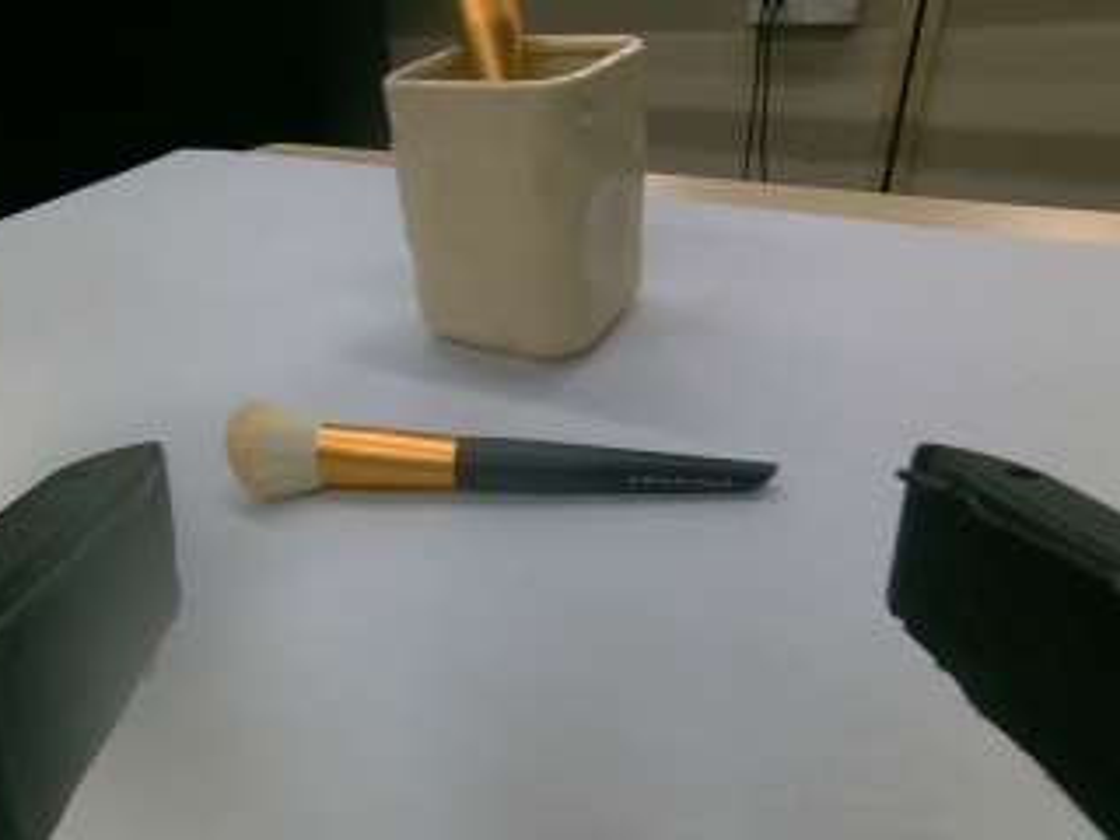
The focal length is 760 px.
Can u tell how long the gold ferrule @ (369, 460) is
Write numbers in words.
Four centimetres

I want to know how far the makeup brush @ (299, 456) is from the camera. Write numbers in words.
Twenty-five centimetres

Before I do anything, I need to know how wide the cup @ (519, 152) is. Write numbers in words.
Ten centimetres

Give an estimate of the distance between the makeup brush @ (299, 456) and the cup @ (519, 152). Write numbers in words.
Thirteen centimetres

narrower than 0.7 centimetres, the gold ferrule @ (369, 460)?
Nope

